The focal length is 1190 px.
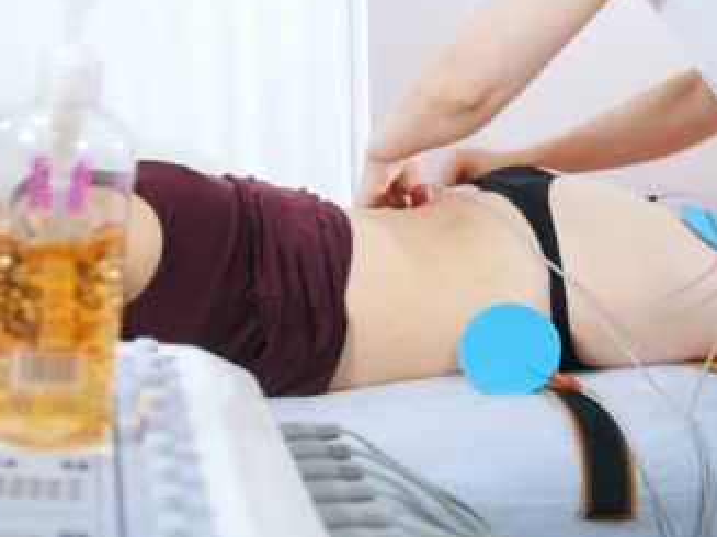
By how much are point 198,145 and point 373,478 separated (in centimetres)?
120

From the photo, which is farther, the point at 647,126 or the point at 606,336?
the point at 647,126

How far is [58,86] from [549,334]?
0.72 metres

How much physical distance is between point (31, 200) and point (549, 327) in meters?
0.71

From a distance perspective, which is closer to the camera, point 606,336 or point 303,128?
point 606,336

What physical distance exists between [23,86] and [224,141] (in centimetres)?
32

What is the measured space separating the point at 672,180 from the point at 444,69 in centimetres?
111

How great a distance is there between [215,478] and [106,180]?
0.22m

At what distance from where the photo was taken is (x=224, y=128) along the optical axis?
1965 mm

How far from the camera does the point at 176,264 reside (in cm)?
124

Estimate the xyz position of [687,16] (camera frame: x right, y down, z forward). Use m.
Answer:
(0.36, -0.27, 1.27)

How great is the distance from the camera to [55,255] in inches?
24.9

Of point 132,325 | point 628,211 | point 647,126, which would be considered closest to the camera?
point 132,325

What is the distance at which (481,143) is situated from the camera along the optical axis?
6.85 ft

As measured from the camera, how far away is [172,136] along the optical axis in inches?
76.2

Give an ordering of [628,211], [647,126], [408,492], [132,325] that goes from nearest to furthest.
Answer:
[408,492] → [132,325] → [628,211] → [647,126]

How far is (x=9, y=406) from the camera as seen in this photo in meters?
0.62

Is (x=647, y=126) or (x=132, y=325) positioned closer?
(x=132, y=325)

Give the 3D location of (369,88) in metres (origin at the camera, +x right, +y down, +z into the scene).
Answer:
(0.02, -0.30, 2.00)

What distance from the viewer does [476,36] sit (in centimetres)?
118

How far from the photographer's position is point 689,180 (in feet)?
7.26

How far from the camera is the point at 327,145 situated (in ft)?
6.58

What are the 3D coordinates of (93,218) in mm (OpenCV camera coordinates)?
(-145, -28, 666)
